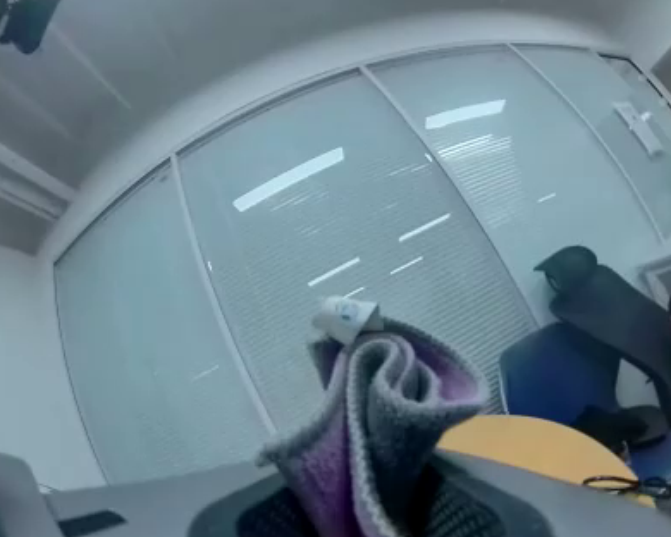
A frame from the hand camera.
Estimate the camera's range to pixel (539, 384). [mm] Roughly 621 millimeters from the viewpoint.
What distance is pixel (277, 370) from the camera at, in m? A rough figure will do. Around 0.91 meters.
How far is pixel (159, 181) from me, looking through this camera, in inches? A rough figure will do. Somewhere near 51 inches.
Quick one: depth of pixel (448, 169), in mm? Around 1059 millimeters.
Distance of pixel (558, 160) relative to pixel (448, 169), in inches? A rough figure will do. Roughly 25 inches in a straight line.
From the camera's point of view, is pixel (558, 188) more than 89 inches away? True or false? false
